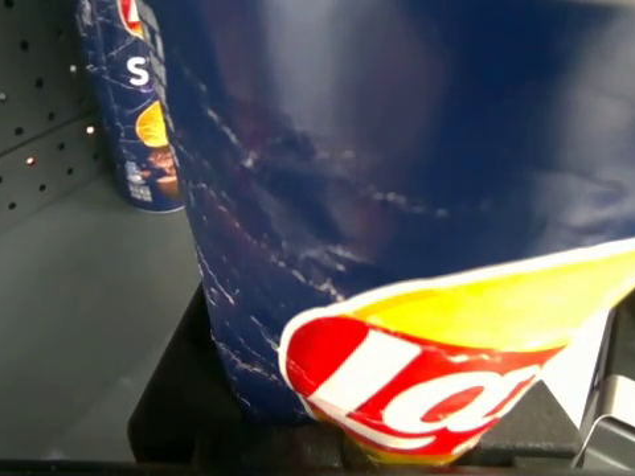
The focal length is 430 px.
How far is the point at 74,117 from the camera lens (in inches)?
12.10

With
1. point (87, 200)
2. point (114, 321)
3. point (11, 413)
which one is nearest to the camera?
point (11, 413)

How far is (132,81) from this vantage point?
25.0 cm

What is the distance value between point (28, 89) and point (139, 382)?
7.91 inches

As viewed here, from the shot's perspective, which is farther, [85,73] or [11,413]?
[85,73]

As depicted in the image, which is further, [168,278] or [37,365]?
[168,278]

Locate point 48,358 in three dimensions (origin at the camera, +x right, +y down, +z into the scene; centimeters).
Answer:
(-15.8, 7.1, 24.3)

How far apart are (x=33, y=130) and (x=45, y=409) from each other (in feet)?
0.603

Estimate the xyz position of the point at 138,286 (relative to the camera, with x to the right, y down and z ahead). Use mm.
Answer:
(-121, 33, 285)

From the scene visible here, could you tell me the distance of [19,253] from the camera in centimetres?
28.6

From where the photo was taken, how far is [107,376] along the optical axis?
24.3 cm

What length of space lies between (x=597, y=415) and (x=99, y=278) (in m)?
0.459

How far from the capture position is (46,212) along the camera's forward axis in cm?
31.4

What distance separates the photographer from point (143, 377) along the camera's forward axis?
244 millimetres

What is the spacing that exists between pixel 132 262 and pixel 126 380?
8.7 cm

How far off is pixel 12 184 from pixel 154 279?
0.392 ft

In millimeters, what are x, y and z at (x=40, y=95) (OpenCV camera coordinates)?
(-185, -95, 277)

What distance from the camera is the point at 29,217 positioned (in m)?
0.307

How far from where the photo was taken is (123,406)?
0.756ft

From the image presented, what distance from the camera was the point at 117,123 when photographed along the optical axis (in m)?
0.274

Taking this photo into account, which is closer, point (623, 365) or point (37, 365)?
point (37, 365)

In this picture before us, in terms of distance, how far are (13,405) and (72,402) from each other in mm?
30

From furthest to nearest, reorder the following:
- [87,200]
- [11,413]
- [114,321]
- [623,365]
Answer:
[623,365] > [87,200] > [114,321] > [11,413]
